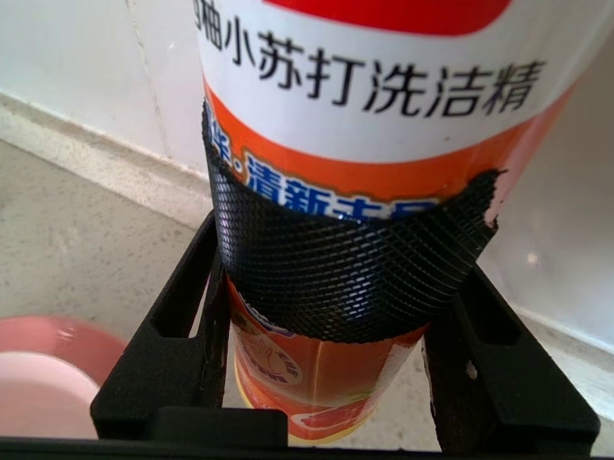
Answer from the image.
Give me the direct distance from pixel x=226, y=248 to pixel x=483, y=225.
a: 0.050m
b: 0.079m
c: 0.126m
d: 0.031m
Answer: a
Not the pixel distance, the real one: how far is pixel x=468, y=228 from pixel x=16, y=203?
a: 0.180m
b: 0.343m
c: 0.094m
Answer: b
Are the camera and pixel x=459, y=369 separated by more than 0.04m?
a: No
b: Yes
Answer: b
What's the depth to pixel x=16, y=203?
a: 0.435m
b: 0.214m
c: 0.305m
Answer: c
